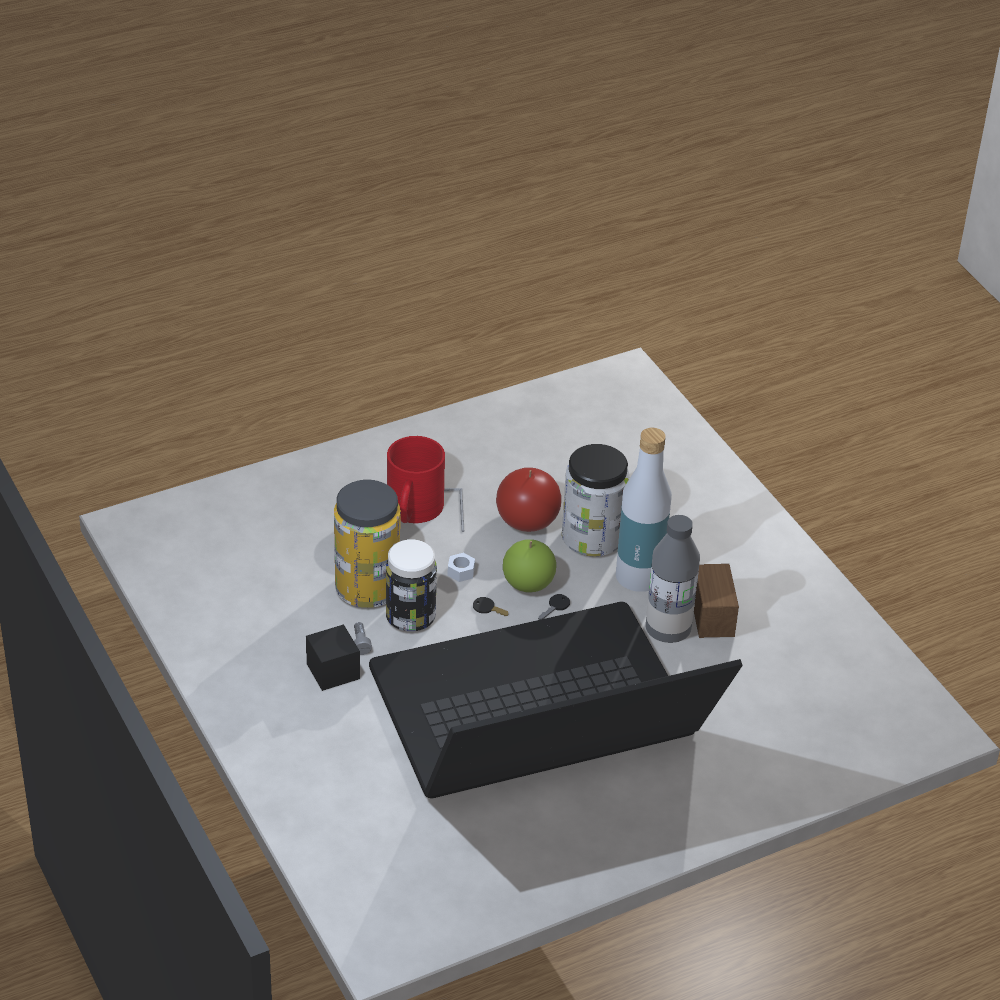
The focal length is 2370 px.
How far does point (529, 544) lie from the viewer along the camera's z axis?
2.946m

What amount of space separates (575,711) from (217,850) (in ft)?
3.406

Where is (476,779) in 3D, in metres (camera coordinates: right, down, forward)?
(-0.027, 0.318, 2.698)

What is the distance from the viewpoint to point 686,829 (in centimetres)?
268.9

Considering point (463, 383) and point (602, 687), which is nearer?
point (602, 687)

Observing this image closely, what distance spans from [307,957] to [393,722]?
2.152ft

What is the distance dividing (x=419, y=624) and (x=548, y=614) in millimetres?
164

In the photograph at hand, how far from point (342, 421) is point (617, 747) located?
5.089 feet

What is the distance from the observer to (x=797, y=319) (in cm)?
445.5

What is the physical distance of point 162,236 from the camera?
458.6cm

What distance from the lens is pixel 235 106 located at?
494.2cm

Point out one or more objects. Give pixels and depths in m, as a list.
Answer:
- bolt [362, 639]: 2.867 m
- bottle [643, 513]: 2.892 m

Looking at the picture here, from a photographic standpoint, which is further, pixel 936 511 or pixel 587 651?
pixel 936 511

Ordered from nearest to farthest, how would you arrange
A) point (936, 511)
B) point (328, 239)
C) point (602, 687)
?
point (602, 687) → point (936, 511) → point (328, 239)

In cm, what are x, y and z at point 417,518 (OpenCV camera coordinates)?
(-10.6, 2.4, 305.5)

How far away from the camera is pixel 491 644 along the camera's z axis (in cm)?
288.3

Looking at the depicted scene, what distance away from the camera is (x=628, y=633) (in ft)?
9.531

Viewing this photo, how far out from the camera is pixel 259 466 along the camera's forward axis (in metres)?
3.134
